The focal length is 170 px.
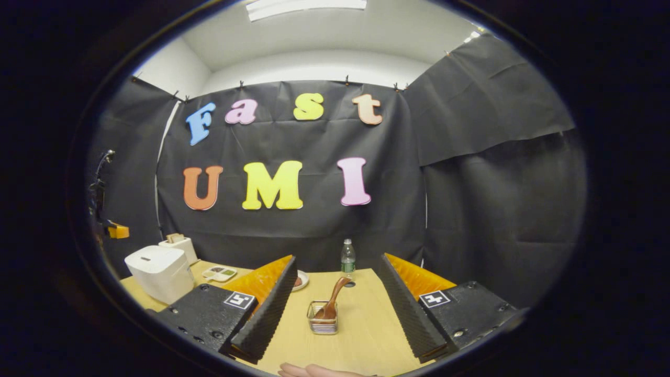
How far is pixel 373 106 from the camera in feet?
3.368

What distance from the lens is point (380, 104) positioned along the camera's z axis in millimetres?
1035

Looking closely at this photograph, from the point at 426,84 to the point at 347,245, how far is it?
3.936ft

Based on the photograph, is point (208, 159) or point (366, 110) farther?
point (366, 110)

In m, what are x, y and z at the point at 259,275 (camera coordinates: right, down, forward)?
(-0.058, 0.072, 0.104)

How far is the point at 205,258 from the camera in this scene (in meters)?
0.739

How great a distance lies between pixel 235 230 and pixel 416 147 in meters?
1.276

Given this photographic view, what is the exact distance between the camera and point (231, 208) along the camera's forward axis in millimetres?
840

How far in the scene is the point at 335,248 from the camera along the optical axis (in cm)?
90.3

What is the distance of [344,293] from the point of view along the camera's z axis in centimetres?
54.6

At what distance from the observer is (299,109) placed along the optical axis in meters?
0.956

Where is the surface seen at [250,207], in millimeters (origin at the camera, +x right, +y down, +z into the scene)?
(-485, 101, 870)

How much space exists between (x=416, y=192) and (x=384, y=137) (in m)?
0.441

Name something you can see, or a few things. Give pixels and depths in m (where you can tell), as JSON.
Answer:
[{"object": "spoon", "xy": [333, 301], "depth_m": 0.365}, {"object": "holder", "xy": [322, 324]}]

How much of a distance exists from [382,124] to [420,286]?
1115 mm

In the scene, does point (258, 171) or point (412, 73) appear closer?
point (258, 171)

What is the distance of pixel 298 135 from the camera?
37.59 inches
